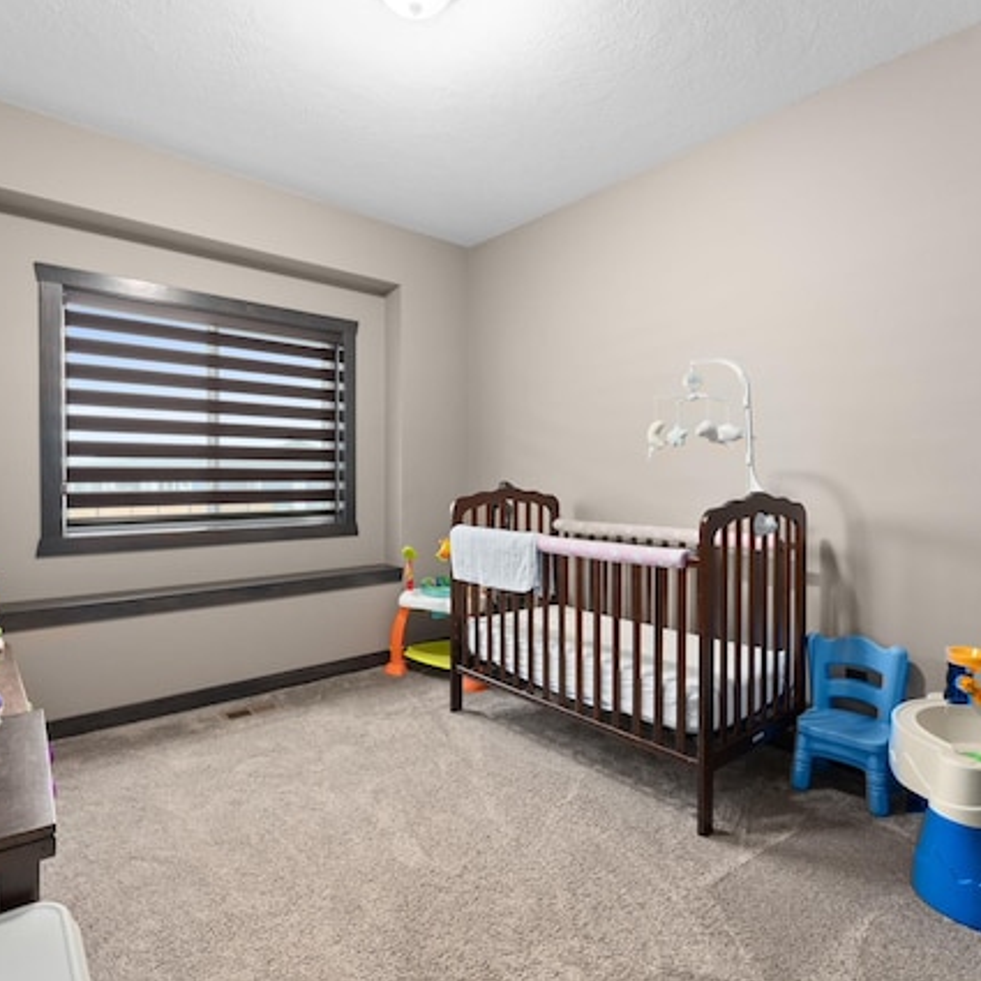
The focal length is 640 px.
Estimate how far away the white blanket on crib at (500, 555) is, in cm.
240.0
